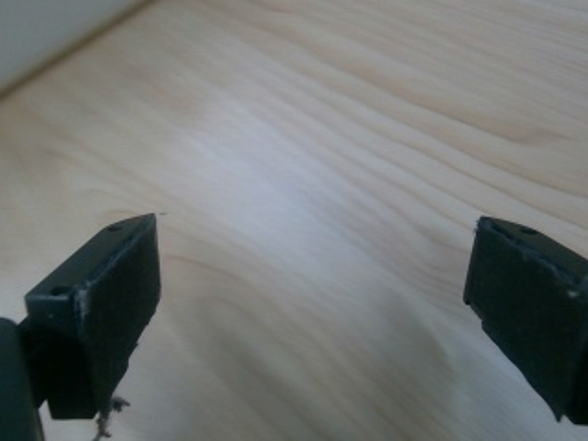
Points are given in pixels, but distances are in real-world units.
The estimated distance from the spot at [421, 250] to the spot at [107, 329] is 10 cm.
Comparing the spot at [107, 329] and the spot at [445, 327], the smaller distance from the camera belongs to the spot at [107, 329].
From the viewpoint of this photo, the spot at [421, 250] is 13 cm away.
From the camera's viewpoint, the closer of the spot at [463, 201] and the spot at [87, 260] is the spot at [87, 260].
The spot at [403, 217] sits 14 cm from the camera.
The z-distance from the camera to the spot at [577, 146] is 15 cm.
